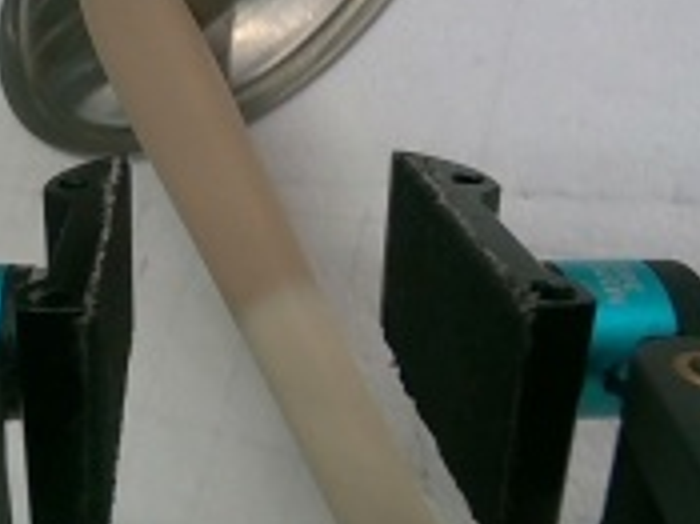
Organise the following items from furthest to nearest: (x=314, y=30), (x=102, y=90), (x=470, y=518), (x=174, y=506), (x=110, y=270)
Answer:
(x=102, y=90), (x=314, y=30), (x=174, y=506), (x=470, y=518), (x=110, y=270)

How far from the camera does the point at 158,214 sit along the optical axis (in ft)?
0.659

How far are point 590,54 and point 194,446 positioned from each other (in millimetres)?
107

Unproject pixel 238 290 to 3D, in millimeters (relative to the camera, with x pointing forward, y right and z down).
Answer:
(165, -21, 5)

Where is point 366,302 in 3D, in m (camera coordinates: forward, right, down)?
(0.171, 0.002, 0.007)

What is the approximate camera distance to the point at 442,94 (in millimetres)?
181

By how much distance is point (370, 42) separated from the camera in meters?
0.194

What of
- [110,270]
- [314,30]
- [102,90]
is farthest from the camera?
[102,90]

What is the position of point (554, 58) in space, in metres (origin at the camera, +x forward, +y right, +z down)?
(0.174, 0.038, -0.039)

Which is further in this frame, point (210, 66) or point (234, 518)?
point (210, 66)

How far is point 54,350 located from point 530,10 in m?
0.137

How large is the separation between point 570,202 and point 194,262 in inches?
3.10

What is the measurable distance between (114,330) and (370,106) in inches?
4.51

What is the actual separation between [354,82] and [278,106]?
19mm

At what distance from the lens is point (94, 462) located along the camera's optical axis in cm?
7.6

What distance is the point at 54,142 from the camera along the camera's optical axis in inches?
8.86

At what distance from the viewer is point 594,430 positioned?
12.8cm

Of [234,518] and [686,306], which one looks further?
[234,518]

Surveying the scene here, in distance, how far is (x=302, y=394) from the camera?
0.513ft

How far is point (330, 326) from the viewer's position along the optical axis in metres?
0.162

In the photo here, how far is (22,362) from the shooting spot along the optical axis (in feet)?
0.237

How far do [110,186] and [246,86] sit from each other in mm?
109

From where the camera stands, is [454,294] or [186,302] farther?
[186,302]
